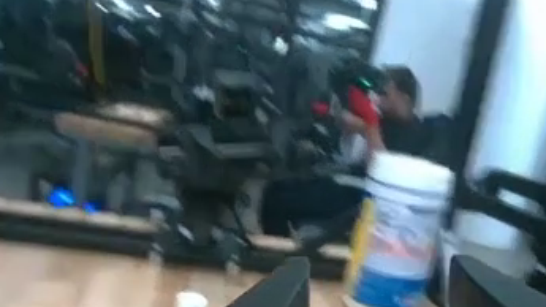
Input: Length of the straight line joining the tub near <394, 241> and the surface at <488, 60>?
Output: Approx. 1.0 feet
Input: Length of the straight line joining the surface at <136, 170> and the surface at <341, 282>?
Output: Approx. 8.8 feet
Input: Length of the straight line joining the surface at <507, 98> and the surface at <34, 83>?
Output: Approx. 14.1 feet
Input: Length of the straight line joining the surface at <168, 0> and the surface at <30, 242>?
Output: Approx. 14.9 feet
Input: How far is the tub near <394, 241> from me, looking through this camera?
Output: Approx. 2.1 feet
